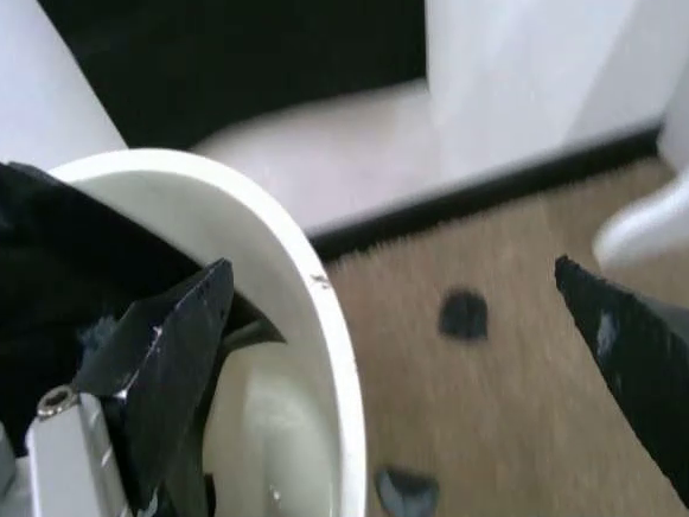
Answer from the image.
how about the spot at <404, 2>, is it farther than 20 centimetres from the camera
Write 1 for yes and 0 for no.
1
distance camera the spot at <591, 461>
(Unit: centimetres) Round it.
Roughly 38 centimetres.
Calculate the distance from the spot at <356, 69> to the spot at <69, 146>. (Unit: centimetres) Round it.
The distance is about 31 centimetres.
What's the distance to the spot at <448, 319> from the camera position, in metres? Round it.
I'd estimate 0.49 metres.
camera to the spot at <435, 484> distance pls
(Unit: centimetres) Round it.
It's 40 centimetres away.
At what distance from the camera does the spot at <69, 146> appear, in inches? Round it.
Approximately 16 inches.
